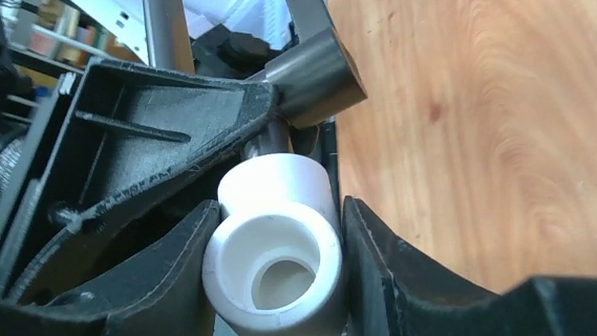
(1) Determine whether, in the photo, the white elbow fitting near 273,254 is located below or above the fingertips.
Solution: below
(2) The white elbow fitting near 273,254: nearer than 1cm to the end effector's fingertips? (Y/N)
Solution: N
